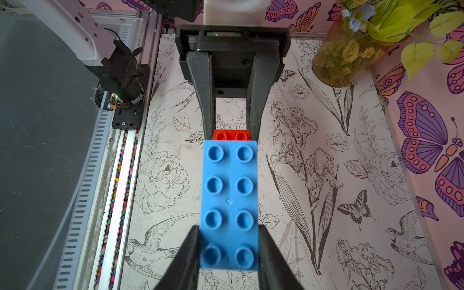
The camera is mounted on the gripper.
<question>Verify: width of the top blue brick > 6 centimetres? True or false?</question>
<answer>false</answer>
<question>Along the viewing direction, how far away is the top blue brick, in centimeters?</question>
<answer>Depth: 9 centimetres.</answer>
